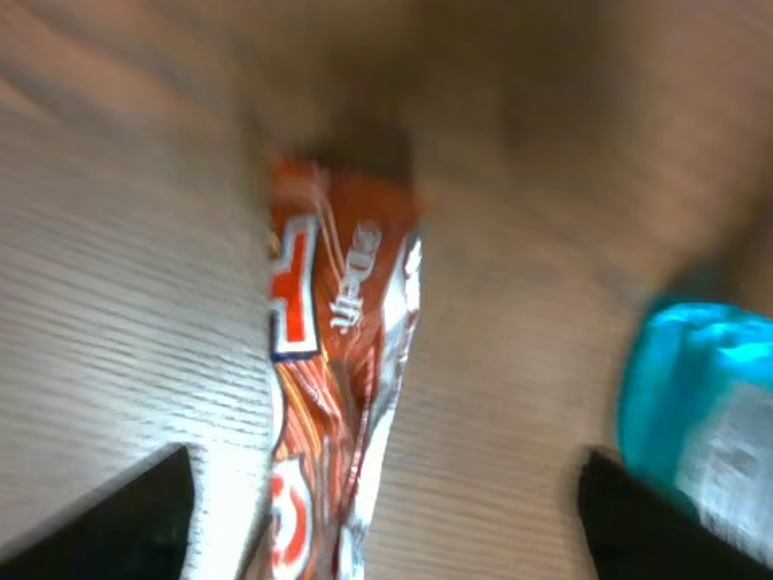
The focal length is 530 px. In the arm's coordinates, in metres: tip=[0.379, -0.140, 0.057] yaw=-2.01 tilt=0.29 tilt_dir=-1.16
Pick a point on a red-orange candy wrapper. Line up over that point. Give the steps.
Red-orange candy wrapper: at (343, 216)
Going straight down, the gripper lands at: (346, 382)
Error right in the image ≈ 0.000 m
Error up in the image ≈ 0.042 m
Image right, in the arm's axes = (cos(yaw), sin(yaw)) = (cos(-2.01), sin(-2.01)) = (-0.425, -0.905)
Image up, in the arm's axes = (-sin(yaw), cos(yaw)) = (0.905, -0.425)
Move = error right * image right + error up * image up = 0.000 * (-0.425, -0.905) + 0.042 * (0.905, -0.425) = (0.038, -0.018) m
New position = tip + move = (0.379, -0.140) + (0.038, -0.018) = (0.417, -0.158) m
Distance to move = sqrt(0.038^2 + (-0.018)^2) = 0.042 m
Lined up already (within 0.02 m)? 0.042 >= 0.02, so no
